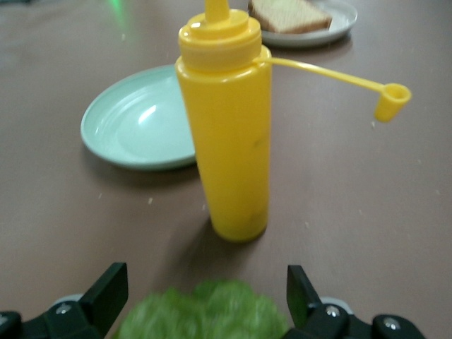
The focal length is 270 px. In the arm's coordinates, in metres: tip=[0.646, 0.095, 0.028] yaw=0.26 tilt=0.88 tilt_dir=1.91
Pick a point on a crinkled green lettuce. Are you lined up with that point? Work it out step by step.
Crinkled green lettuce: at (222, 308)
Spot straight below the gripper: (215, 286)
Offset right in the image ≈ 0.004 m
Offset up in the image ≈ -0.015 m
Image right, in the arm's axes = (cos(yaw), sin(yaw)) = (cos(0.26), sin(0.26)) = (0.966, 0.257)
Image up, in the arm's axes = (-sin(yaw), cos(yaw)) = (-0.257, 0.966)
Move = offset right · image right + offset up · image up = 0.004 · (0.966, 0.257) + (-0.015) · (-0.257, 0.966) = (0.008, -0.013) m
New position = tip + move = (0.646, 0.095) + (0.008, -0.013) = (0.654, 0.082) m
Distance to move = √(0.008² + (-0.013)²) = 0.015 m
Lined up (within 0.02 m)? 0.015 < 0.02, so yes
